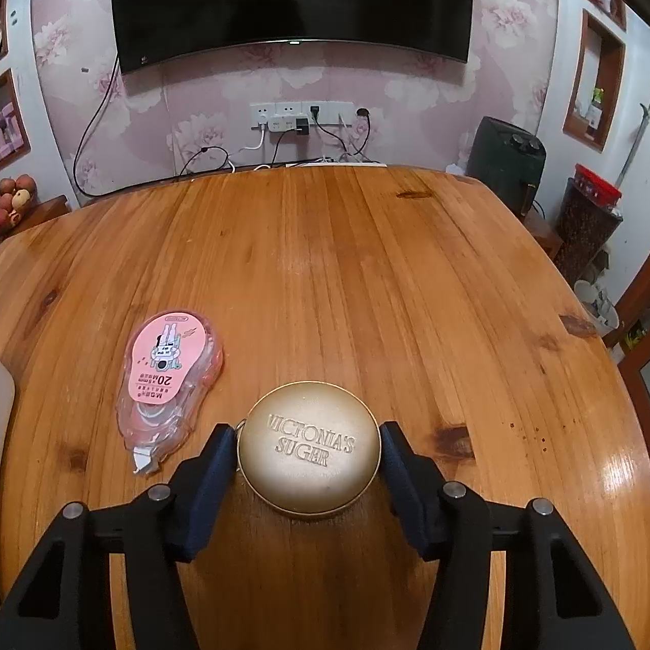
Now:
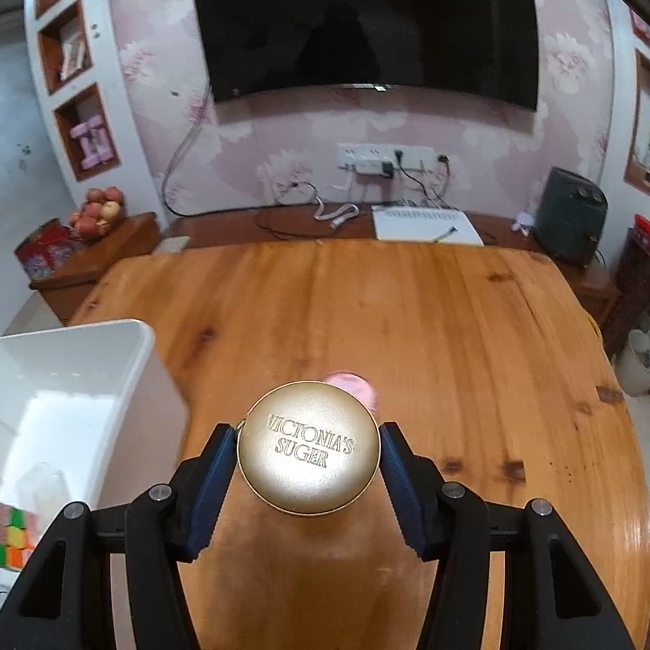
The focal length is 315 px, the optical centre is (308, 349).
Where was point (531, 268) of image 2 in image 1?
[455, 187]
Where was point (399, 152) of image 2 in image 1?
[315, 108]
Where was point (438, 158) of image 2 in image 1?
[358, 112]
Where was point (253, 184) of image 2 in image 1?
[163, 155]
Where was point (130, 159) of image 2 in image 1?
[40, 143]
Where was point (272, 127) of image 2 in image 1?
[181, 93]
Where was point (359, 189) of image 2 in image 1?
[272, 150]
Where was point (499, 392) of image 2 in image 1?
[420, 326]
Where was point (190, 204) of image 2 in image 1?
[101, 182]
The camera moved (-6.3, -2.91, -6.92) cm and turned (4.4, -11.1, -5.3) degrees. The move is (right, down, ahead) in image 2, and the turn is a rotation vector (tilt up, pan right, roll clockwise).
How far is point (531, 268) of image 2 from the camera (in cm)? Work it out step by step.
In image 1: (455, 187)
Lens distortion: too large to triangulate
Depth: about 31.9 cm
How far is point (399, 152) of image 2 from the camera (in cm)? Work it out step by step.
In image 1: (315, 108)
Lens distortion: too large to triangulate
Depth: about 91.8 cm
